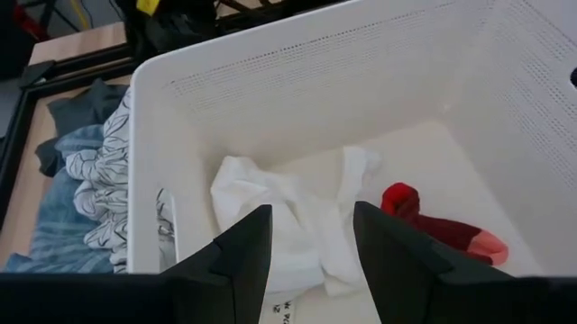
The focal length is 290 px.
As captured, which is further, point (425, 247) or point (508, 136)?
point (508, 136)

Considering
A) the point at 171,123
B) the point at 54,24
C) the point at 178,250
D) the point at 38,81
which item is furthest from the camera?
the point at 54,24

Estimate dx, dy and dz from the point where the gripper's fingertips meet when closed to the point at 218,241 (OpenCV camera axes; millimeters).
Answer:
(-28, 0, -38)

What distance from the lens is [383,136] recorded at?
1.428ft

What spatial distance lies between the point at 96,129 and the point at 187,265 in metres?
0.467

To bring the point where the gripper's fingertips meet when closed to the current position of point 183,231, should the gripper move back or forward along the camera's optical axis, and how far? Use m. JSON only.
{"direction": "forward", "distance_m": 0.128}

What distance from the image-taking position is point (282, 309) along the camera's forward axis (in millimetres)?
332

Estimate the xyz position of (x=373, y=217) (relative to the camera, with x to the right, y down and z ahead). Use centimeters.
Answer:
(2.5, 1.6, 8.9)

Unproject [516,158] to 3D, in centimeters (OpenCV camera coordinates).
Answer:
(25.2, -0.7, 32.4)

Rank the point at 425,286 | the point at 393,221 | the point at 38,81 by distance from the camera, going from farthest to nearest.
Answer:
the point at 38,81 > the point at 393,221 > the point at 425,286

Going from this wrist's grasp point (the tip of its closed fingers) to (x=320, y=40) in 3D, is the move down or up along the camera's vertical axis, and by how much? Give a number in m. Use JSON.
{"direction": "up", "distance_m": 0.137}

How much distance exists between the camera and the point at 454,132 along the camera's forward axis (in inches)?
16.53

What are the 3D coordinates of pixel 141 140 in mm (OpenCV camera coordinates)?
(-113, -19, 221)

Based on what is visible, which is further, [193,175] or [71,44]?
[71,44]

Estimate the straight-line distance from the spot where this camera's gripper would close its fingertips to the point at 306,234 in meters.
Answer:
0.215

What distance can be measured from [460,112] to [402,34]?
0.165 meters

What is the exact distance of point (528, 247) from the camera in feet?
1.125

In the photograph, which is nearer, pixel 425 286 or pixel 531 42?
pixel 425 286

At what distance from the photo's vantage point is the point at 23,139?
1.718 feet

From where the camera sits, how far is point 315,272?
0.315m

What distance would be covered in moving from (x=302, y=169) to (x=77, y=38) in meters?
0.625

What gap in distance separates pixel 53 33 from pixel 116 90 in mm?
2066

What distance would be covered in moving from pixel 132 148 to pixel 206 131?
122mm

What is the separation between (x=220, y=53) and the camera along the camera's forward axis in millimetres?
259

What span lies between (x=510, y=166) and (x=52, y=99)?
769mm

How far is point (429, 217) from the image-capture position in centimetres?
35.0

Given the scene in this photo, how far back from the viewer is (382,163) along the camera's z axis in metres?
0.417
